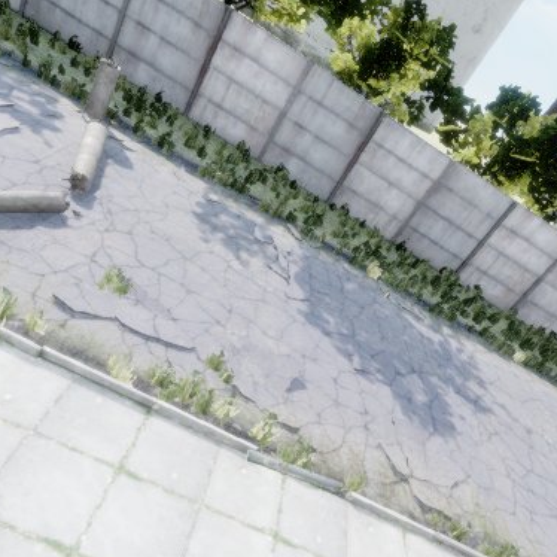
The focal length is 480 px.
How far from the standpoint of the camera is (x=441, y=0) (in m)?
70.1

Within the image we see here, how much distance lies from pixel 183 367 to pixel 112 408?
1392 mm

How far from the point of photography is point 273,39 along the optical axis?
624 inches

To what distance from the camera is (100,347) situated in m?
6.73

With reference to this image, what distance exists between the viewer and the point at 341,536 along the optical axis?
603cm

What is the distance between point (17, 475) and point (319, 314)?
270 inches

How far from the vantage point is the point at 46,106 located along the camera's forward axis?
39.3ft

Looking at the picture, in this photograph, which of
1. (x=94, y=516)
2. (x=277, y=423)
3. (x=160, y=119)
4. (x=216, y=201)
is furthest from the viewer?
(x=160, y=119)

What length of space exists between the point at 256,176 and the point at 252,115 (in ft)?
10.2

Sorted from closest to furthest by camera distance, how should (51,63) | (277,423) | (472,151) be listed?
(277,423)
(51,63)
(472,151)

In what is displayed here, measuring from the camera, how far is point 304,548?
563 centimetres

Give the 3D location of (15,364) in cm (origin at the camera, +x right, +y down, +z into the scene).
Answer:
(-308, 104, 588)

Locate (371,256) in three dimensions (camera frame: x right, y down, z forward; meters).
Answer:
(3.15, -0.68, 15.69)

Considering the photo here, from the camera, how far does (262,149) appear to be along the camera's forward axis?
56.8 feet

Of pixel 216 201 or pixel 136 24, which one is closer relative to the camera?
pixel 216 201

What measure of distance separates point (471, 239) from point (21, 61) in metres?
15.2

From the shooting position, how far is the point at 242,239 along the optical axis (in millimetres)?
11761

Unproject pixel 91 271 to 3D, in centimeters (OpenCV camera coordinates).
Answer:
(-295, -8, 796)

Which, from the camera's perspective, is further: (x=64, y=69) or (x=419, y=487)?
(x=64, y=69)

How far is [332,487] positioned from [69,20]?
659 inches

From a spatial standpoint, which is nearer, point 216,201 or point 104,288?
point 104,288

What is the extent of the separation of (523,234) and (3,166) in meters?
16.3

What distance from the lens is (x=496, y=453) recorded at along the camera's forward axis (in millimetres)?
9627
